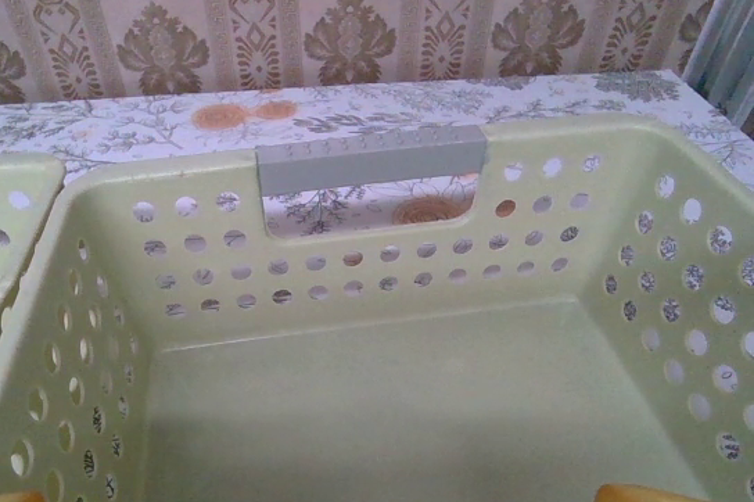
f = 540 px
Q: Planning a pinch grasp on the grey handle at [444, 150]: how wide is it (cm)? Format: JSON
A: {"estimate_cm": 1.6}
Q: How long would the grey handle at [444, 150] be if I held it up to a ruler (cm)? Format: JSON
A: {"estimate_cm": 7.9}
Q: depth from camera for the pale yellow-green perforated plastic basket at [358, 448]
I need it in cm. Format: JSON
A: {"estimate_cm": 19.5}
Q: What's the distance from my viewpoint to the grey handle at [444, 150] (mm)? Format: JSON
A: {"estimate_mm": 186}
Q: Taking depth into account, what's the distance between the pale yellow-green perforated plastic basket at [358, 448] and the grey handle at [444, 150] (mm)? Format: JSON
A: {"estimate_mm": 109}
